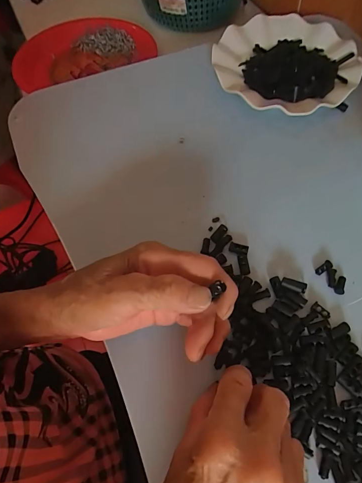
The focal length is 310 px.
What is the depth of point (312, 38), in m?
0.384
